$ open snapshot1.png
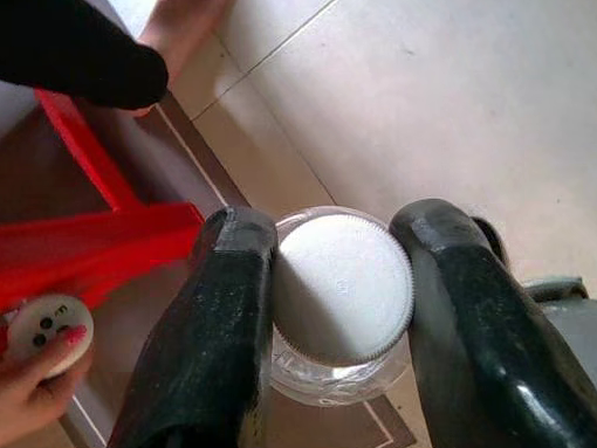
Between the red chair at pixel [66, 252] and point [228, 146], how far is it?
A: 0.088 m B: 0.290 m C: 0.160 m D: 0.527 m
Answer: B
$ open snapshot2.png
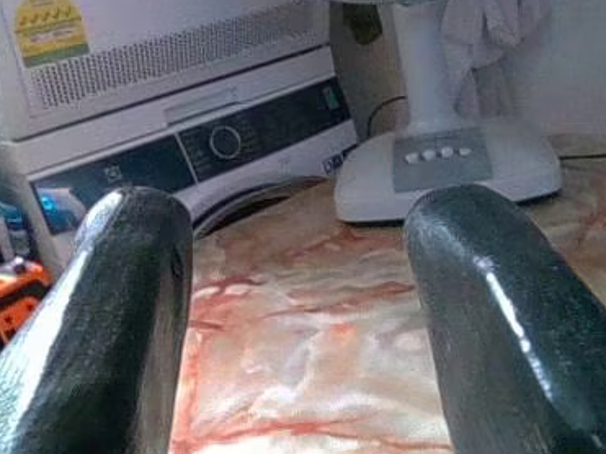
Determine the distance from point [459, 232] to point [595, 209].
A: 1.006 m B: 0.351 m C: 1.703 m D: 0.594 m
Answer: D
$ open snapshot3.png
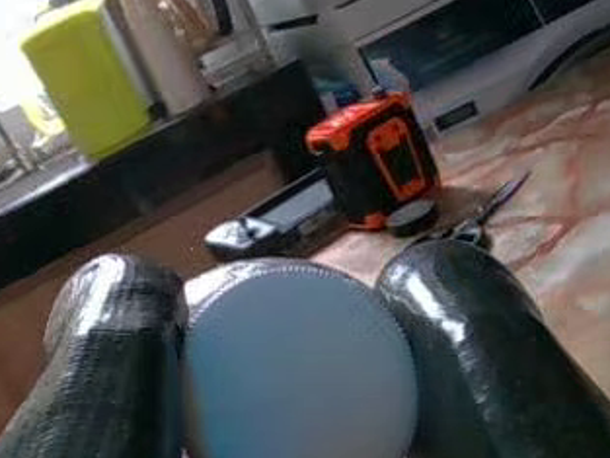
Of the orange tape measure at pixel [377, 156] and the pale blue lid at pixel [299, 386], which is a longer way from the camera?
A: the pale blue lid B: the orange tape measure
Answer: B
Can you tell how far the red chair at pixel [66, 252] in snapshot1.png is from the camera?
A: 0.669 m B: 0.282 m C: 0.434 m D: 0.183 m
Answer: C
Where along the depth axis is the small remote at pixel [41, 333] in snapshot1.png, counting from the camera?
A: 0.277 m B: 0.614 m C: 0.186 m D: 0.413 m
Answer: D
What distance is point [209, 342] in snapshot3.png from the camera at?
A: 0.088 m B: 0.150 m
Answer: A
